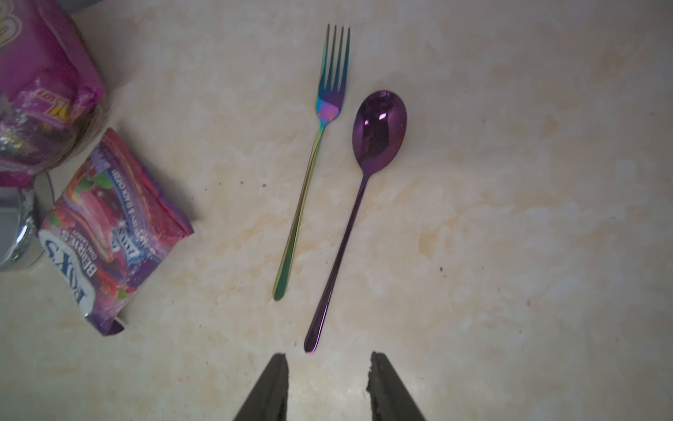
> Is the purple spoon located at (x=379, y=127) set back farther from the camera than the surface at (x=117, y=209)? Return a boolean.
false
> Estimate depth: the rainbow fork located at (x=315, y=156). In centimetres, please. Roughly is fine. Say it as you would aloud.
twenty-one centimetres
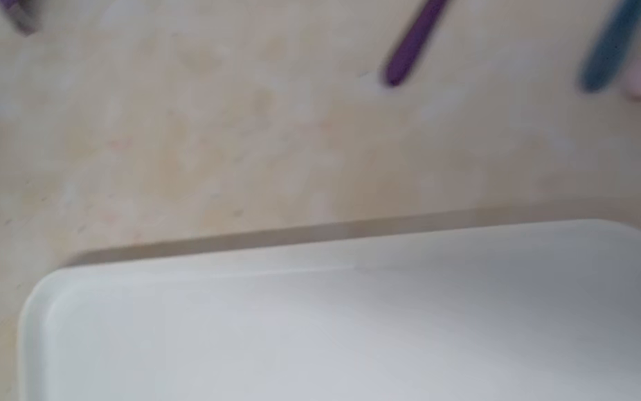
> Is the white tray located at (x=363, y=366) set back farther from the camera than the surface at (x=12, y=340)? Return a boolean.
false
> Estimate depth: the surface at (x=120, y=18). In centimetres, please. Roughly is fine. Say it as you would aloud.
twenty-six centimetres
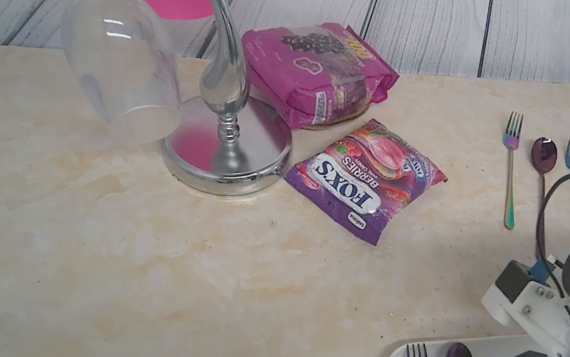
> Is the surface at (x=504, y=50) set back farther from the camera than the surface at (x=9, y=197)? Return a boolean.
true
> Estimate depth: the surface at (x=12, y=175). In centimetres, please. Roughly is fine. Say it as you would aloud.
forty-five centimetres
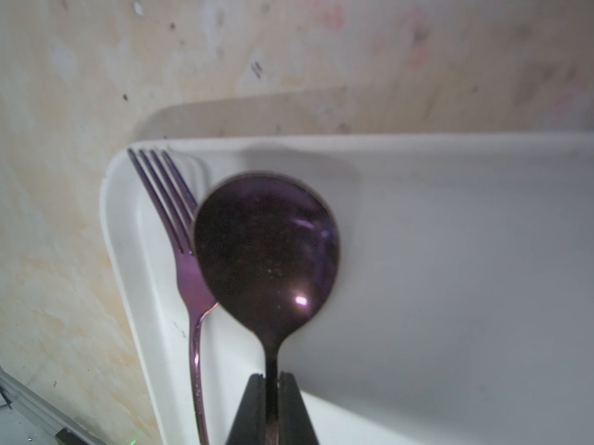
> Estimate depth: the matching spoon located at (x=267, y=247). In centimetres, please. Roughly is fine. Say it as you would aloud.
seven centimetres
